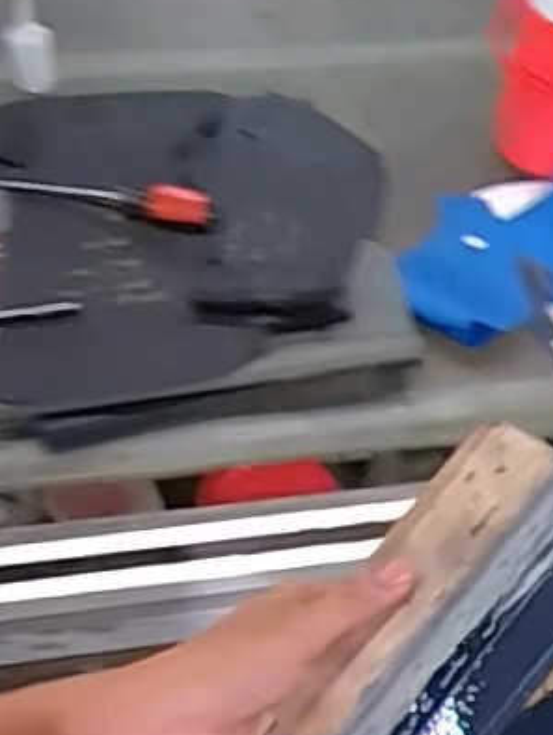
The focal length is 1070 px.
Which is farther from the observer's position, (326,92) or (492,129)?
(326,92)

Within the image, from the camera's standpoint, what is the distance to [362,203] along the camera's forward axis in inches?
43.22

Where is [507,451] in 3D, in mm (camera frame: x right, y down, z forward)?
(109, 40, 496)

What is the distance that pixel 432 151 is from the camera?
1178mm

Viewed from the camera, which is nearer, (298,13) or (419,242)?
(419,242)

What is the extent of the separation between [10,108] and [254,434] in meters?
0.47

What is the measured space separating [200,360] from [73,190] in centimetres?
25.0

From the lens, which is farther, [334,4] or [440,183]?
[334,4]

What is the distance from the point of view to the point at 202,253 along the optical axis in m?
1.05

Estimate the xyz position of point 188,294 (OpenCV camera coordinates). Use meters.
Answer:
(-0.082, -0.068, 1.019)

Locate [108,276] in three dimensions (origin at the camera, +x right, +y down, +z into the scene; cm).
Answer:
(-15.7, -8.6, 102.6)

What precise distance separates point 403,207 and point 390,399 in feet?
0.84

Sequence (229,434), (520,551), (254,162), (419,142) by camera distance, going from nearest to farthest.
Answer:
(520,551), (229,434), (254,162), (419,142)

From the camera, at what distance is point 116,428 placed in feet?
3.01

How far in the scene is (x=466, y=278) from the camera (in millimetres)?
1026

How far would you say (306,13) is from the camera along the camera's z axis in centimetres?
131.2

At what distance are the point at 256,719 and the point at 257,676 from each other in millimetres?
31

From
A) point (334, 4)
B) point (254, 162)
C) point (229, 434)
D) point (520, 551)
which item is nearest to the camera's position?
point (520, 551)

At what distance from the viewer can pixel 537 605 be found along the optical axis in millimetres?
442

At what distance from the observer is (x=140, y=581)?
2.681 feet

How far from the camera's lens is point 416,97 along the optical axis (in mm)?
1252

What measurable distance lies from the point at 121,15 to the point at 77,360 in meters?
0.57

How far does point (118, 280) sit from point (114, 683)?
0.59m
